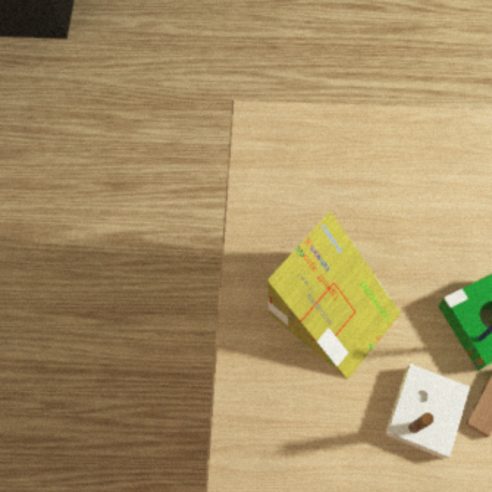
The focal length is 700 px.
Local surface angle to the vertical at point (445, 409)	90 degrees
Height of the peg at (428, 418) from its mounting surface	57 mm
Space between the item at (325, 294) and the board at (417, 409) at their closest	33 mm
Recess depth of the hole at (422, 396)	5 mm
